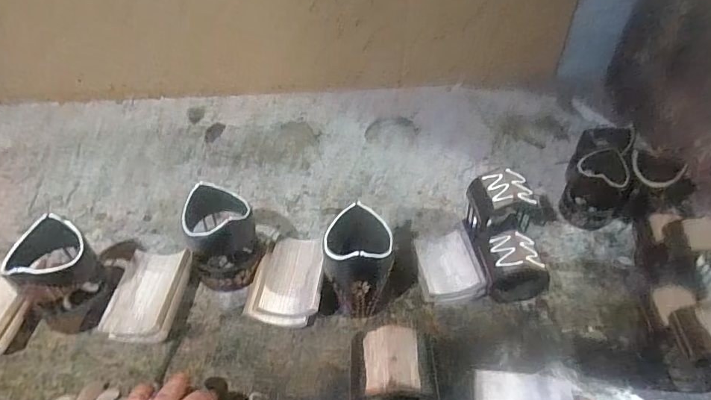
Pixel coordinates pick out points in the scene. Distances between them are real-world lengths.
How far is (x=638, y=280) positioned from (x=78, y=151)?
2.888 ft

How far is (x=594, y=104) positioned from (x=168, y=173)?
0.797 m

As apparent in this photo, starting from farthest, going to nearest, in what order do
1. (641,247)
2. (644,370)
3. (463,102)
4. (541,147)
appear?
(463,102) > (541,147) > (641,247) > (644,370)

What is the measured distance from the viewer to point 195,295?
56.6 cm

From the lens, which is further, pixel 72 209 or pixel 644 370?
pixel 72 209

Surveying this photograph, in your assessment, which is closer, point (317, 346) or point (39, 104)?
point (317, 346)

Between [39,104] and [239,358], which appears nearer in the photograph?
[239,358]

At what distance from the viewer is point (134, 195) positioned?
27.38 inches

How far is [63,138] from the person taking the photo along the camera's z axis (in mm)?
772

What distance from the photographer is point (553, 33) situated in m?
0.839

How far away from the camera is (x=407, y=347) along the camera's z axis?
0.397 meters

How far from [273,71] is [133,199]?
14.20 inches

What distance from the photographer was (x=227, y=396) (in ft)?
1.558

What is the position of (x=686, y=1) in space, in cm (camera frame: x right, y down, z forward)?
(52.0, -31.2, 68.4)

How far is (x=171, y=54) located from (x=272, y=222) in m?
0.419

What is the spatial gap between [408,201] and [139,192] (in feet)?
1.384

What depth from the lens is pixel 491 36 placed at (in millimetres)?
849

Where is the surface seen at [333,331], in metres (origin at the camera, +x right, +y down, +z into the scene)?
(-0.026, 0.156, 0.529)

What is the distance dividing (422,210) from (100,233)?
1.533 ft

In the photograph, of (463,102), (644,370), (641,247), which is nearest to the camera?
(644,370)

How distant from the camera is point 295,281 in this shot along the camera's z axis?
0.556m

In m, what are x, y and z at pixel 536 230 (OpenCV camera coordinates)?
(0.262, 0.045, 0.639)

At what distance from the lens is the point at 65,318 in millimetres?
540
